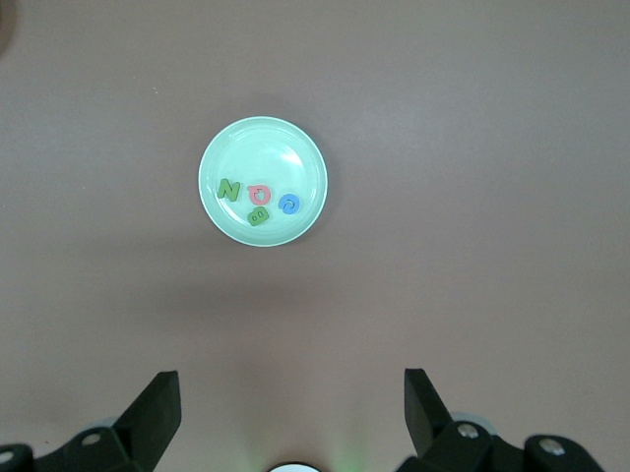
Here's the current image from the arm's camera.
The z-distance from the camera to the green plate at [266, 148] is 597 millimetres.
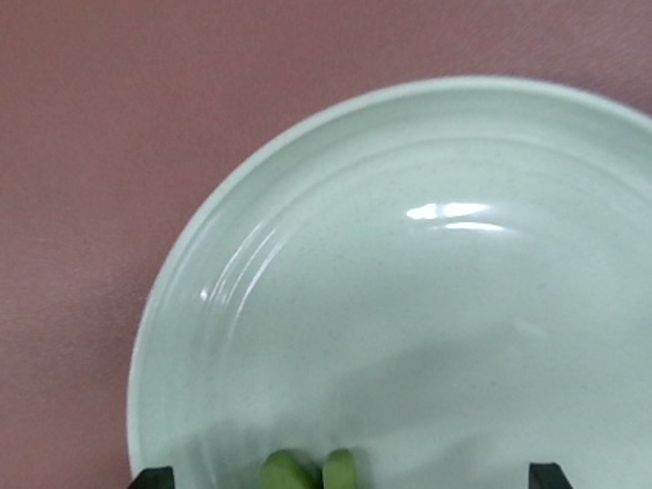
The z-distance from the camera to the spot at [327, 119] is 162 millimetres.
